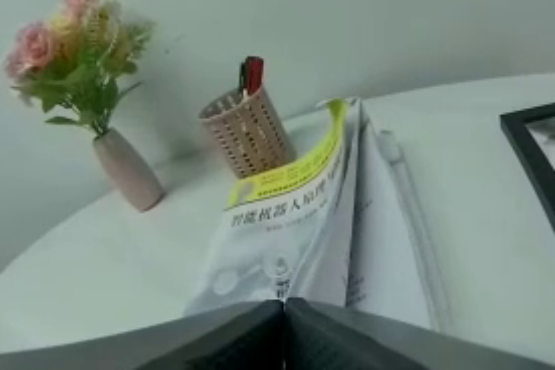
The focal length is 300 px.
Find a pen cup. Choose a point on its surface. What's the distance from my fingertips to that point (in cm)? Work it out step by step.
Where the fingertips would meet: at (264, 293), depth ~ 10.7 cm
Pen cup: at (244, 131), depth ~ 33.7 cm
Ahead = object depth - fingertip depth = 33.7 - 10.7 = 23.0 cm
Right of the fingertips ~ -3.7 cm
Down from the fingertips ~ -7.4 cm
Total distance = sqrt(ahead**2 + right**2 + down**2) = sqrt(23.0**2 + (-3.7)**2 + (-7.4)**2) = 24.4 cm
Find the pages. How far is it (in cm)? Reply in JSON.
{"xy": [391, 234], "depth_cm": 20.1}
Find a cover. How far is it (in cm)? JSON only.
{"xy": [282, 208], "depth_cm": 27.9}
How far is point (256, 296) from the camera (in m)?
0.206
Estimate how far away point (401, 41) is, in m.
0.405
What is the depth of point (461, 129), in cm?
28.3
